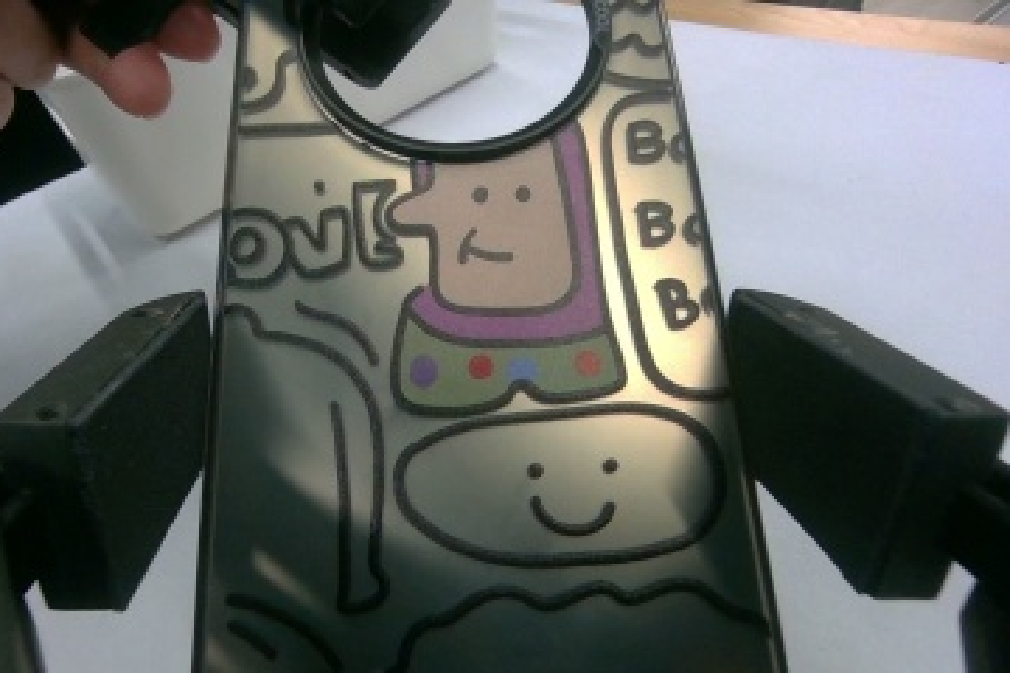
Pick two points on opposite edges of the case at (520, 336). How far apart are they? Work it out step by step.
Physical size ≈ 7.1 cm
Opposite edges: (220, 336), (722, 336)
Size in pixels = 722 - 220 = 502 px
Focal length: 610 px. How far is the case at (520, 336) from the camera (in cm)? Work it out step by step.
Distance from the camera = focal length * physical size / size in pixels = 610 * 7.1 / 502 = 8.6 cm
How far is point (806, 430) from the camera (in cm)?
7.7
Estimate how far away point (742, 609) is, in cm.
7.4
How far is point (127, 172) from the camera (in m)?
0.299
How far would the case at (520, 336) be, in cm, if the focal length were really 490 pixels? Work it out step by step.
Distance from the camera = focal length * physical size / size in pixels = 490 * 7.1 / 502 = 6.9 cm
